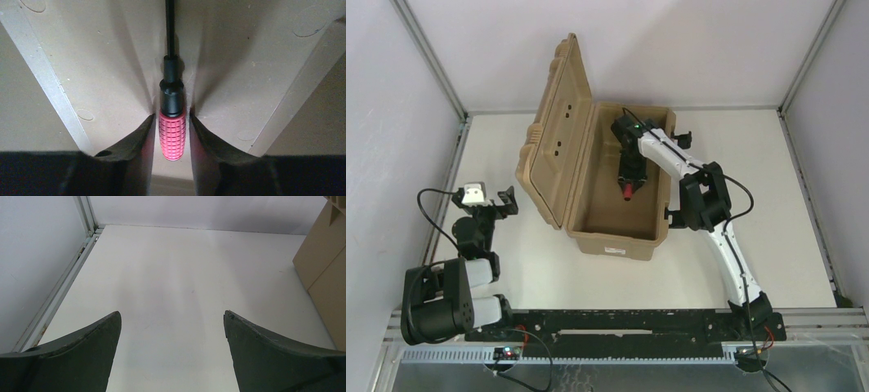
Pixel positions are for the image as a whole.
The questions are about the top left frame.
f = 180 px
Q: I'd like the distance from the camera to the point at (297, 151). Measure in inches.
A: approximately 6.8 inches
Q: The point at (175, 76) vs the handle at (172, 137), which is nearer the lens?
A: the point at (175, 76)
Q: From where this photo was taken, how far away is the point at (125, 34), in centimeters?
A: approximately 10.7 centimeters
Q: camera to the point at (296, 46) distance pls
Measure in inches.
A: approximately 3.9 inches
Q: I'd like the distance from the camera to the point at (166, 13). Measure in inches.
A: approximately 3.8 inches
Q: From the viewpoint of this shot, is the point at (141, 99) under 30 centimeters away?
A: yes
